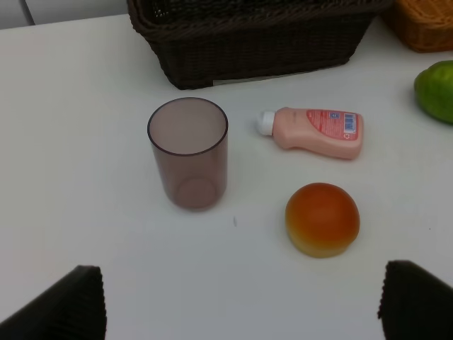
Measured from the fingertips, the dark basket at (205, 42) is 382 mm away.
The mauve cup at (187, 129) sits 279 mm from the gripper's fingertips.
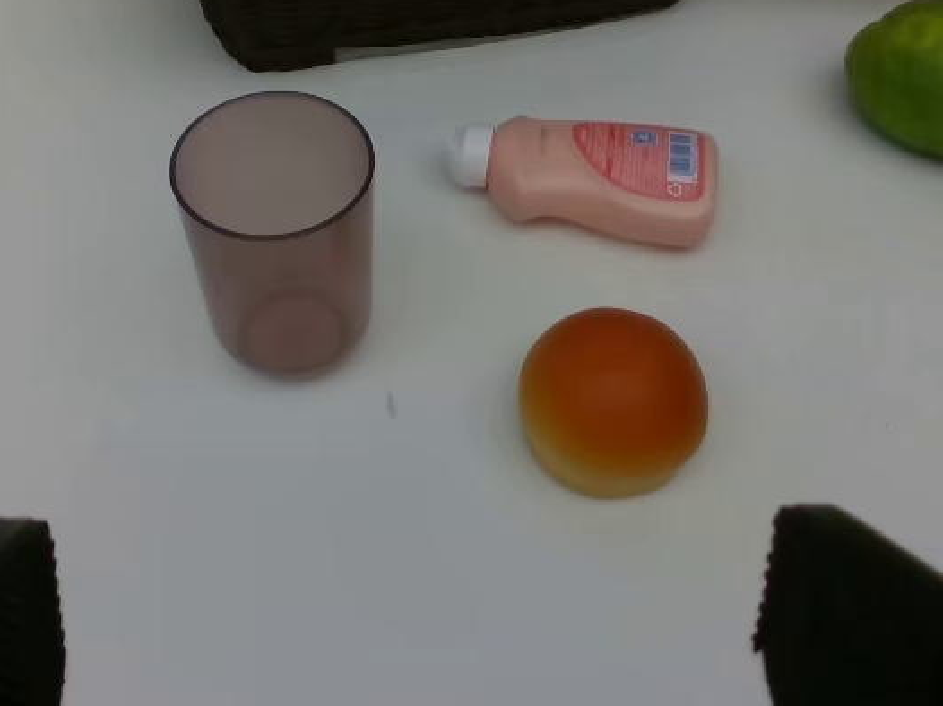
Measured from the fingertips, the pink bottle at (633, 181) is 347 mm away.
The mauve cup at (271, 172) sits 279 mm from the gripper's fingertips.
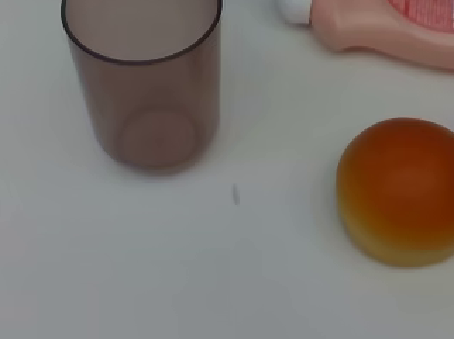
Measured from the fingertips, the pink bottle at (425, 18) is 347 mm away.
The mauve cup at (140, 11) sits 278 mm from the gripper's fingertips.
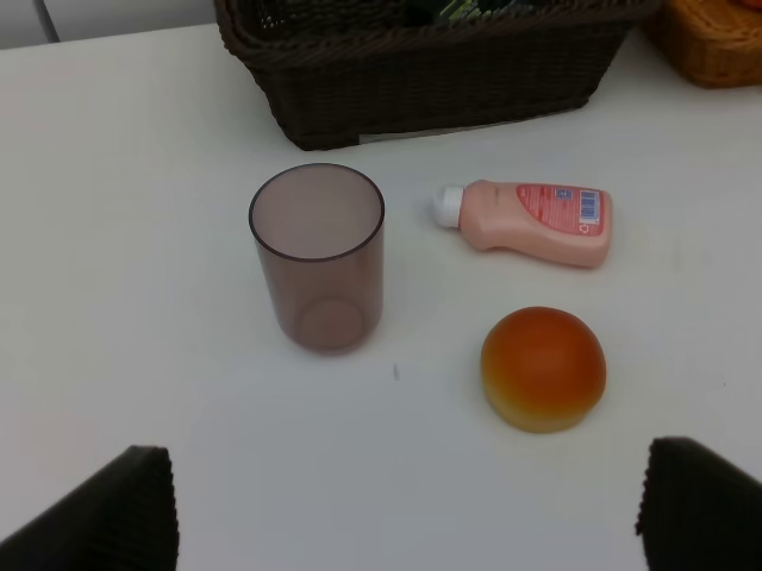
Measured from the fingertips, the mauve cup at (316, 217) is 279 mm away.
The white cap at (448, 199) sits 359 mm from the gripper's fingertips.
